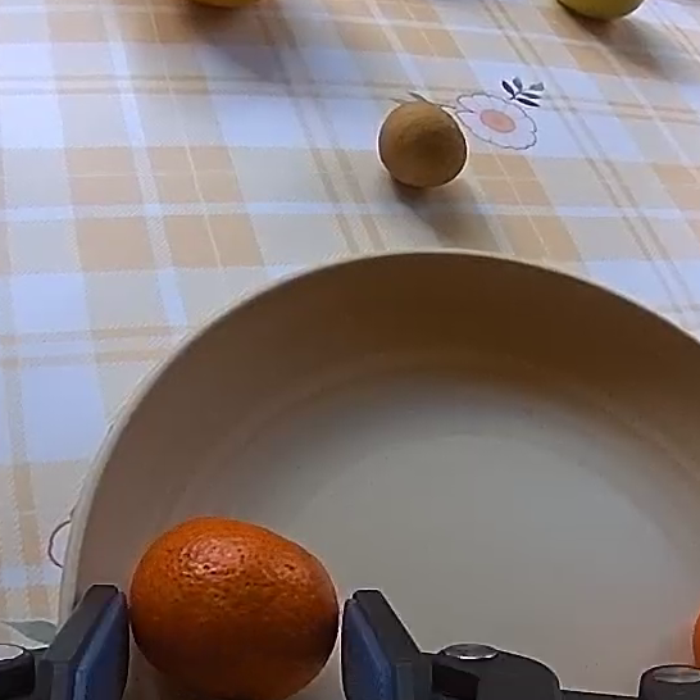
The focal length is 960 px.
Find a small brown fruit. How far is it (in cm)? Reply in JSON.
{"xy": [422, 144], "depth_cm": 27.5}
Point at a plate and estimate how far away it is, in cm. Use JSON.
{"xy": [500, 445], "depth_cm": 23.3}
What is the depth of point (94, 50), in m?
0.30
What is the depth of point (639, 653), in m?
0.20
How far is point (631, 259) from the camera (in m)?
0.29
